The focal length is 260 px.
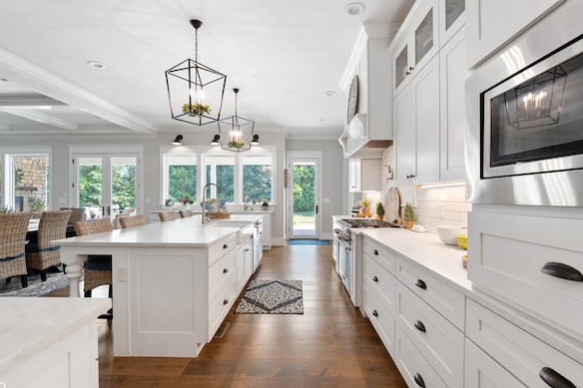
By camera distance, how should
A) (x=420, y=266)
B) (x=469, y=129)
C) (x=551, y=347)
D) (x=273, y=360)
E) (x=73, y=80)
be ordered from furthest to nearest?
(x=73, y=80) → (x=273, y=360) → (x=420, y=266) → (x=469, y=129) → (x=551, y=347)

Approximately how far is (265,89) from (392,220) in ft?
8.98

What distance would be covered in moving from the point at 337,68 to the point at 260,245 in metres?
2.95

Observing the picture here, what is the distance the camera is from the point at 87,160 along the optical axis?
269 inches

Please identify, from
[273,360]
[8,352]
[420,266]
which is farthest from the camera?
[273,360]

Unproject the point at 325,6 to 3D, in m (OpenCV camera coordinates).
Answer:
(0.31, -1.66, 2.27)

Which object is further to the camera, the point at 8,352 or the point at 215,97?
the point at 215,97

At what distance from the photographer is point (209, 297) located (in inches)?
79.1

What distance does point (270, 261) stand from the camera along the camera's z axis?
481cm

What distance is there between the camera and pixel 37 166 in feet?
22.5

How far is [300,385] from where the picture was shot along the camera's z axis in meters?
1.71

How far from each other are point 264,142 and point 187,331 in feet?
16.7

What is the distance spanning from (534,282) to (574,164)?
0.33 metres

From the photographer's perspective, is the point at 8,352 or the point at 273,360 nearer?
the point at 8,352

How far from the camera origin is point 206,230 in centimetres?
258

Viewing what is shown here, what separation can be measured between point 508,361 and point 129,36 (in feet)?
12.4

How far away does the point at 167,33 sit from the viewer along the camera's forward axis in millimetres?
2684

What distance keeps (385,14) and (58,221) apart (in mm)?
4871

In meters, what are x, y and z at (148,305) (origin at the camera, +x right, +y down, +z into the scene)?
(-1.06, 0.83, 1.99)

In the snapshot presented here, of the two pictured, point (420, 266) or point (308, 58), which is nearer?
point (420, 266)

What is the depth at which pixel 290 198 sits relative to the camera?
7.12 meters

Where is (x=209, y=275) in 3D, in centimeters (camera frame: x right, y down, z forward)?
(-62, 62, 202)

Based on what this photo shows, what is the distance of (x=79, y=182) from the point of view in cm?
682
